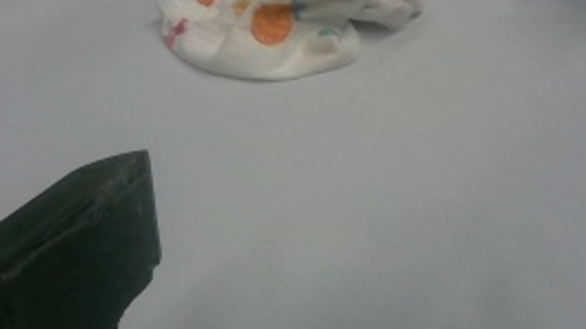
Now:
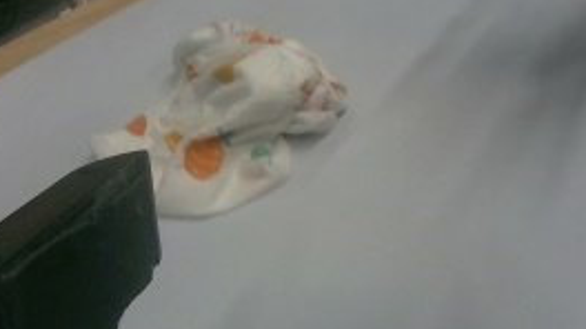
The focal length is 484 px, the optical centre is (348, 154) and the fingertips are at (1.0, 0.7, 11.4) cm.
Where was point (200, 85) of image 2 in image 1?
out of view
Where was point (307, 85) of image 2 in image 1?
out of view
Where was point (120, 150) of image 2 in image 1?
[187, 12]
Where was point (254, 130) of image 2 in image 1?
[326, 6]
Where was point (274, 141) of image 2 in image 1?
[343, 26]
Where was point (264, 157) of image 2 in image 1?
[333, 36]
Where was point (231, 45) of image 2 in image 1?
out of view
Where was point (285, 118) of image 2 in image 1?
out of view
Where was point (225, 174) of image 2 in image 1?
[290, 45]
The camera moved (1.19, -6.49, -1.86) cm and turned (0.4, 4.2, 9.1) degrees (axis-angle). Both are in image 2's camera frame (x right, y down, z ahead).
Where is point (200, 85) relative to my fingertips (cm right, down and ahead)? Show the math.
In image 1: out of view, so can't triangulate
Estimated depth: about 31.7 cm
Right of the camera = (x - centre x) * depth / focal length = (200 - 348) * 31.7 / 484 = -9.7 cm
Down from the camera = (y - centre y) * depth / focal length = (85 - 154) * 31.7 / 484 = -4.5 cm
From the fingertips = (right, down, depth) - fingertips = (-9.7, -4.5, 31.7) - (1.0, 0.7, 11.4) = (-10.7, -5.2, 20.3) cm
If I closed now, would that point be between the fingertips? no
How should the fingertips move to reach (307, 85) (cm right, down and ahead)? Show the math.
In image 1: out of view, so can't triangulate
Estimated depth: about 30.0 cm
Right of the camera = (x - centre x) * depth / focal length = (307 - 348) * 30.0 / 484 = -2.5 cm
Down from the camera = (y - centre y) * depth / focal length = (85 - 154) * 30.0 / 484 = -4.3 cm
From the fingertips = (right, down, depth) - fingertips = (-2.5, -4.3, 30.0) - (1.0, 0.7, 11.4) = (-3.5, -5.0, 18.6) cm
If I closed now, would that point be between the fingertips? no
